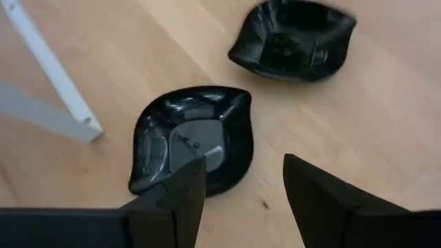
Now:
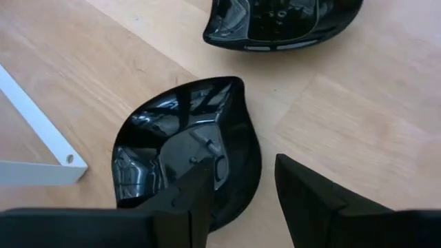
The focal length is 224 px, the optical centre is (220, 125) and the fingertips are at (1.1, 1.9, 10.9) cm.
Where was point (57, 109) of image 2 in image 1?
[82, 76]
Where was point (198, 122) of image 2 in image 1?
[207, 117]
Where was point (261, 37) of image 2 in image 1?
[268, 65]
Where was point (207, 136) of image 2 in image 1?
[211, 128]
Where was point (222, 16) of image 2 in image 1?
[246, 41]
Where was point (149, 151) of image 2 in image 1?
[164, 130]
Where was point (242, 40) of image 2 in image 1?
[254, 63]
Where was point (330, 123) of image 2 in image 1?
[304, 141]
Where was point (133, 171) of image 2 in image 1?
[149, 141]
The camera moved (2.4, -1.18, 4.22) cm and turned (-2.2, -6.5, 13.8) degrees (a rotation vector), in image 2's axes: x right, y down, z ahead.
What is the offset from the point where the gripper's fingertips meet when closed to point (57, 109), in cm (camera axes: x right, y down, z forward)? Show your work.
Same point in image 1: (82, 76)
Lens distortion: small
Without the rotation = (82, 76) rotated by (2.2, 6.5, -13.8) degrees = (106, 100)
Shift in x = 106 - 57 = 49 px
Pixels from centre = 106 - 220 = -114 px
Depth = (focal length * move right - pixels from centre * move ahead) / shift = (224 * 2.4 - (-114) * 4.22) / 49 = (537.6 - (-481.08)) / 49 = 1018.68 / 49 = 20.8 cm
Right of the camera ≈ -15.4 cm
Down from the camera ≈ -1.5 cm
Offset = (right, down, depth) - fingertips = (-15.4, -1.5, 20.8) - (1.1, 1.9, 10.9) = (-16.5, -3.4, 9.9) cm
If I closed now, would that point be between the fingertips? no
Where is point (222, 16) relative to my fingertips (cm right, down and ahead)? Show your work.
Same point in image 1: (246, 41)
Lens distortion: small
Without the rotation = (246, 41) rotated by (2.2, 6.5, -13.8) degrees = (250, 23)
Shift in x = 250 - 222 = 28 px
Pixels from centre = 250 - 220 = 30 px
Depth = (focal length * move right - pixels from centre * move ahead) / shift = (224 * 2.4 - 30 * 4.22) / 28 = (537.6 - 126.6) / 28 = 411 / 28 = 14.7 cm
Right of the camera = (x - centre x) * depth / focal length = (222 - 220) * 14.7 / 224 = 0.1 cm
Down from the camera = (y - centre y) * depth / focal length = (16 - 125) * 14.7 / 224 = -7.2 cm
Offset = (right, down, depth) - fingertips = (0.1, -7.2, 14.7) - (1.1, 1.9, 10.9) = (-1.0, -9.1, 3.8) cm
If I closed now, would that point be between the fingertips? no
